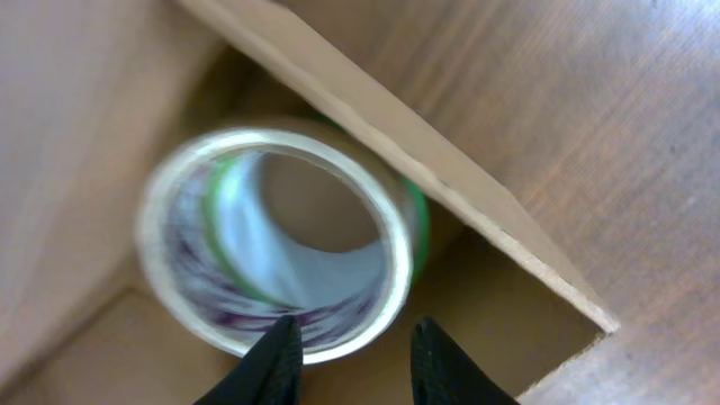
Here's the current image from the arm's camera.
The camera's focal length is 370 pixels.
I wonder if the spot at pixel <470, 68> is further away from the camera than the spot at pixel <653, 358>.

No

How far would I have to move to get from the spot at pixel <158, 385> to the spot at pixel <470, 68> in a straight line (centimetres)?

Approx. 22 cm

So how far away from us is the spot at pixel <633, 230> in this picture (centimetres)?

Approx. 19 cm

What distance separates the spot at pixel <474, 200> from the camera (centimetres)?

Approx. 9 cm

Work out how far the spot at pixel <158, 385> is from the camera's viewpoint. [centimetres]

Approx. 19 cm

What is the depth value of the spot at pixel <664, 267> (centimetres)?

Approx. 19 cm

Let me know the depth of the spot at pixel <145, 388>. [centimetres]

Approx. 18 cm

